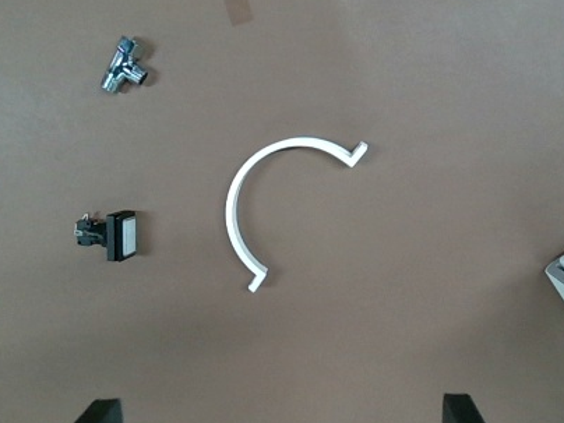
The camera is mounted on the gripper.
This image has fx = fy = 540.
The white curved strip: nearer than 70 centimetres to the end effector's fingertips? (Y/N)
Y
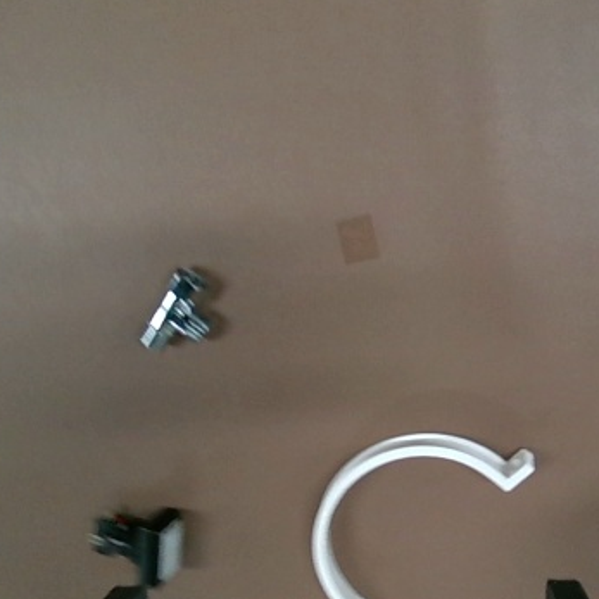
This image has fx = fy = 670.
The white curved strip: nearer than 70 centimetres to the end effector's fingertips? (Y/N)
Y
